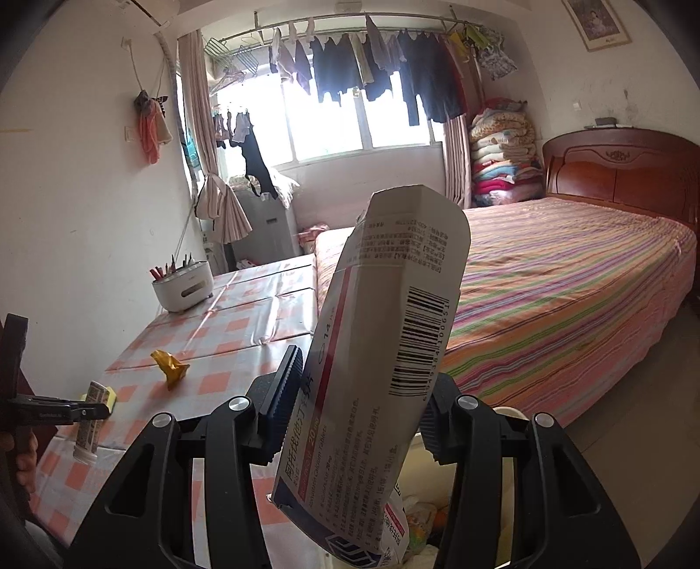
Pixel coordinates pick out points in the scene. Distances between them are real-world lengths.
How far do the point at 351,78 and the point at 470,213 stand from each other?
5.228ft

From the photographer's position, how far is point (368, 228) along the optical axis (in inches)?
3.88

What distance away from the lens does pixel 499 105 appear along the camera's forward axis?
1.85m

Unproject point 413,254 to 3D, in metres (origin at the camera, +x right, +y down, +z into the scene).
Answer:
(0.020, -0.011, 0.086)

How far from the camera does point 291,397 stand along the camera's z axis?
0.303 ft

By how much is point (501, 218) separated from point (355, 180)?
178.1 centimetres

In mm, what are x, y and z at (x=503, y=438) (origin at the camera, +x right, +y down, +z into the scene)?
(46, 46, 62)

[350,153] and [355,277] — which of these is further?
[350,153]

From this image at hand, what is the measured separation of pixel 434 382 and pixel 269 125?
9.742 feet

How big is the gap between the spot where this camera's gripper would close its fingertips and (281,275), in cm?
79.5

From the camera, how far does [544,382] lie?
377 millimetres

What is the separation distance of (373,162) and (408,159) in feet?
1.27

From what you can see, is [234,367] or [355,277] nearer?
[355,277]

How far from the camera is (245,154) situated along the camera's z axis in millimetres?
1722

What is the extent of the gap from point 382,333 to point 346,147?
2902mm

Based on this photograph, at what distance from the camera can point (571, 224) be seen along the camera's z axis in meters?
0.92

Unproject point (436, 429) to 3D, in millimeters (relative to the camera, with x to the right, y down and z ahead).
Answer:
(27, 45, 73)

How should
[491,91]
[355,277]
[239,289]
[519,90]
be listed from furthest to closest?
1. [491,91]
2. [519,90]
3. [239,289]
4. [355,277]

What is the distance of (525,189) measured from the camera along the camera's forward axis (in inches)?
77.89

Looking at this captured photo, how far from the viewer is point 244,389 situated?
1.168ft

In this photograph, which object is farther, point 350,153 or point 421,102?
point 350,153

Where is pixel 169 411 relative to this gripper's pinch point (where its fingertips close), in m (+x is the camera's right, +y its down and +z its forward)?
(-0.280, 0.155, 0.182)

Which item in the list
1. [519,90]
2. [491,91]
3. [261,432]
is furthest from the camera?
[491,91]

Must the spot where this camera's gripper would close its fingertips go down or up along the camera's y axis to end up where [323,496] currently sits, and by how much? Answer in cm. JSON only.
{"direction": "down", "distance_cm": 4.5}

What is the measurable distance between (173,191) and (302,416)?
1689mm

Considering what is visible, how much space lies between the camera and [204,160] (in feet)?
5.01

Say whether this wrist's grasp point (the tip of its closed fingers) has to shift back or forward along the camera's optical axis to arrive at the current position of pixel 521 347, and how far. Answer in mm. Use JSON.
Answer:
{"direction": "forward", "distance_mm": 227}
